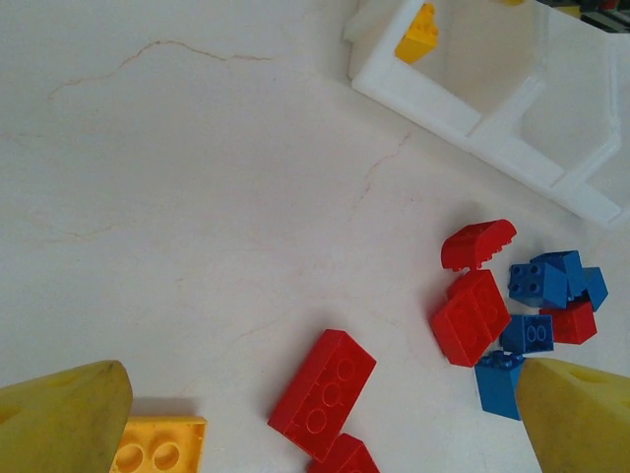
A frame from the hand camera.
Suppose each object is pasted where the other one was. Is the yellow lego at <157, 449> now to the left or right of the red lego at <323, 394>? right
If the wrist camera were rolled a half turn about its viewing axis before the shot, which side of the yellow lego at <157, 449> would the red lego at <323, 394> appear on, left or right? left
